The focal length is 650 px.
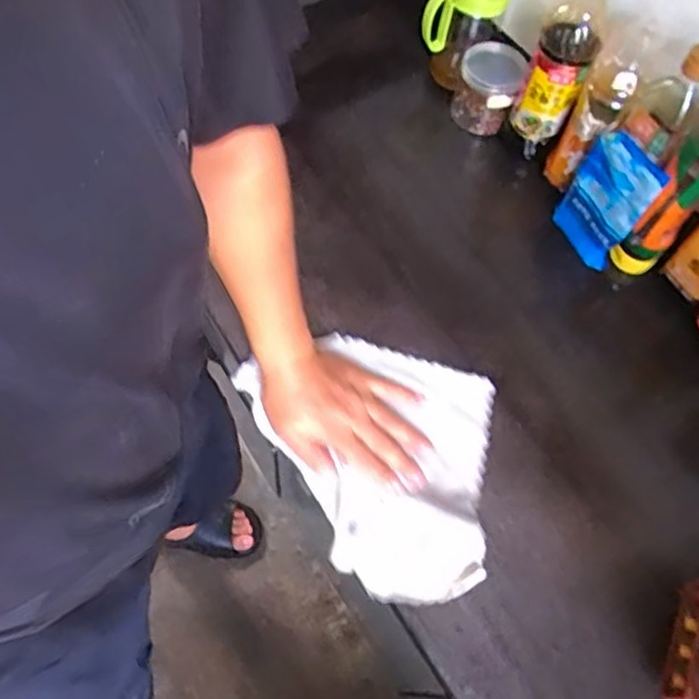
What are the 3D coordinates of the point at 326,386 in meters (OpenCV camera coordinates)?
(-0.024, 0.038, 0.657)

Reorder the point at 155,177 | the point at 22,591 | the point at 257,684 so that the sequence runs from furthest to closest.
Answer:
the point at 257,684 > the point at 22,591 > the point at 155,177

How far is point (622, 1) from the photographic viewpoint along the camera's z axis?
0.71 meters

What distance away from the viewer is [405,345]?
72.6 cm

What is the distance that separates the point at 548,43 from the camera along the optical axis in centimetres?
73.9

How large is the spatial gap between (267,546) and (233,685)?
263 mm

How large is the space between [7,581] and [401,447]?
40.0 cm

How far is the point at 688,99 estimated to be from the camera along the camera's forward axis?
2.142 feet

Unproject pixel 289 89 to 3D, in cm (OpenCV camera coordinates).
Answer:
(-4.0, -17.3, 43.2)

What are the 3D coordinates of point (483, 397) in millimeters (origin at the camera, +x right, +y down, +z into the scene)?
(146, 52, 704)

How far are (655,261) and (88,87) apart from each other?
0.71m

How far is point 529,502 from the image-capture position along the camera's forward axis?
665 millimetres

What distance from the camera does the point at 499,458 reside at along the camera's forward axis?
0.69 meters

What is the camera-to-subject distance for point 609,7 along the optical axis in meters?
0.70

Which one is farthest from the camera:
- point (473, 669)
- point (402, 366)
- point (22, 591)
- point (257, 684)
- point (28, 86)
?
point (257, 684)

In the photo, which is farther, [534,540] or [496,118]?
[496,118]

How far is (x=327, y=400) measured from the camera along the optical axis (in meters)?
0.65

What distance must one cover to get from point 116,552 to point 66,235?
243 millimetres

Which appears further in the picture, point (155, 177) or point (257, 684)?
point (257, 684)

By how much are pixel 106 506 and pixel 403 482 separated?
33.9 centimetres

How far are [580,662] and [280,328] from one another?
1.356 ft

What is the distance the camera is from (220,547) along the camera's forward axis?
1.33 m

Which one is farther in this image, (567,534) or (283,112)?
(567,534)
